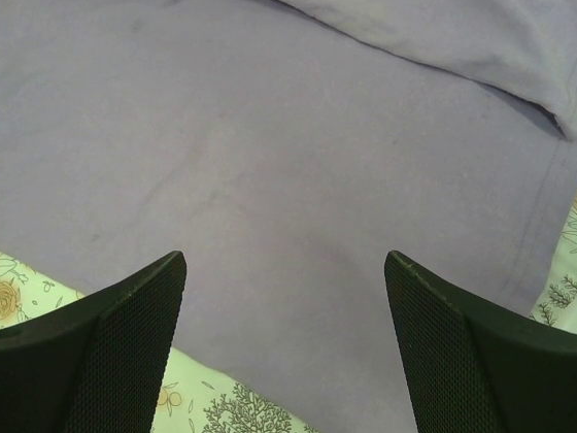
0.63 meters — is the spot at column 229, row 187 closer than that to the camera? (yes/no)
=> Yes.
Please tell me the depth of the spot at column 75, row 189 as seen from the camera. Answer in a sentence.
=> The range from the camera to the spot at column 75, row 189 is 29.4 centimeters.
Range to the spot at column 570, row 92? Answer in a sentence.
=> Seen from the camera, the spot at column 570, row 92 lies at a depth of 25.0 centimeters.
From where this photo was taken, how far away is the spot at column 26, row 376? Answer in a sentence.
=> From where the picture was taken, the spot at column 26, row 376 is about 6.1 centimeters away.
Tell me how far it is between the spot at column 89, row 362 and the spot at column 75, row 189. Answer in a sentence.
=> distance from the spot at column 89, row 362 to the spot at column 75, row 189 is roughly 24.9 centimeters
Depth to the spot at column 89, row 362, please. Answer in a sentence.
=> The spot at column 89, row 362 lies at roughly 8.0 centimeters from the camera.
